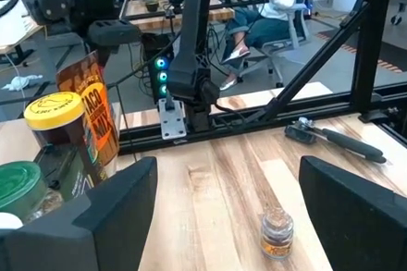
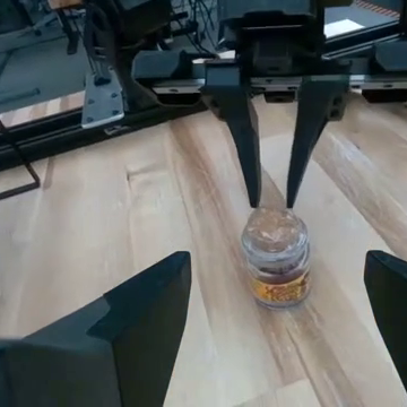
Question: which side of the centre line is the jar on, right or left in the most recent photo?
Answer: right

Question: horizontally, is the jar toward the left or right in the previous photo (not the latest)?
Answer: right

